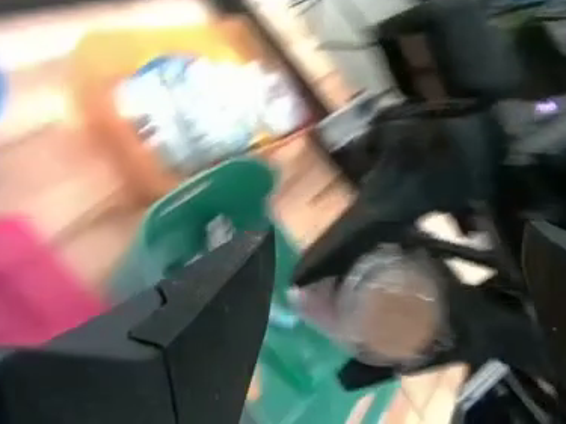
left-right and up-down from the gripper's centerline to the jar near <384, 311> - left by 0.2 cm, then down by 4.6 cm
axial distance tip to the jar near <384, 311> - 3.6 cm
